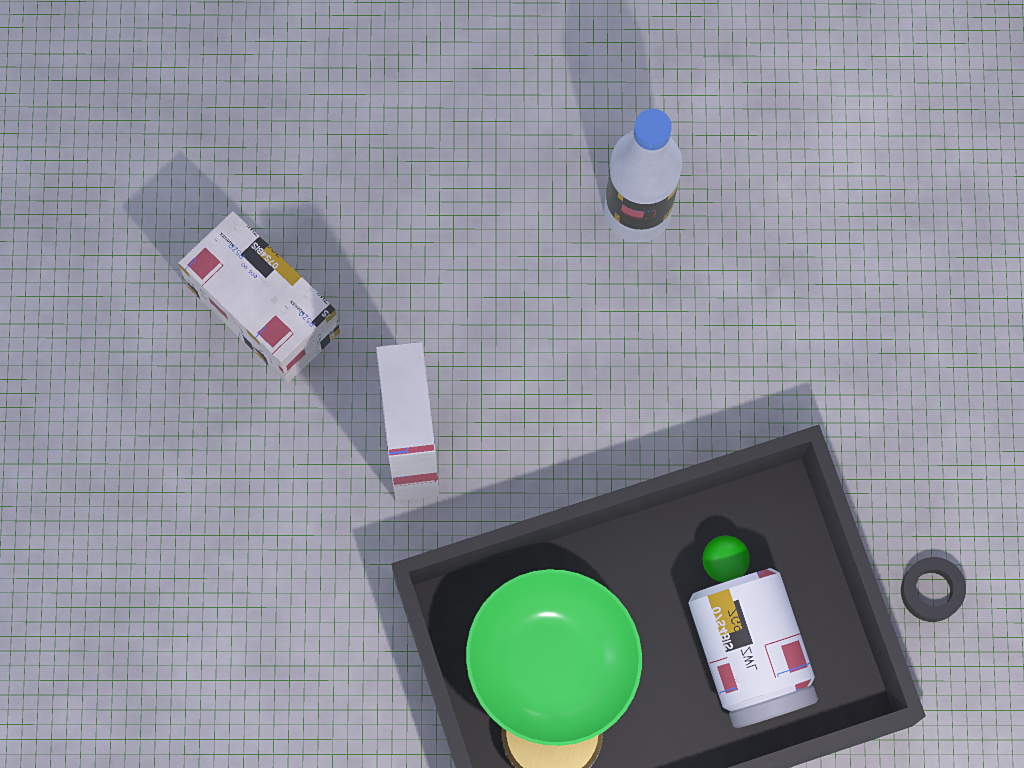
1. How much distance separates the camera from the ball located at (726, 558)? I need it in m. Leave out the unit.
2.34
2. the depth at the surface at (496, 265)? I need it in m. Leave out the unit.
2.46
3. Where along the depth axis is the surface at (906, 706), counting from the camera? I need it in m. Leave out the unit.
2.30
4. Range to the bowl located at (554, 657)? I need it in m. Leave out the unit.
2.34
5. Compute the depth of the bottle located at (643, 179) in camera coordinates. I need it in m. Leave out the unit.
2.32
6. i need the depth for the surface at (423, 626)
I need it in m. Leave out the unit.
2.31
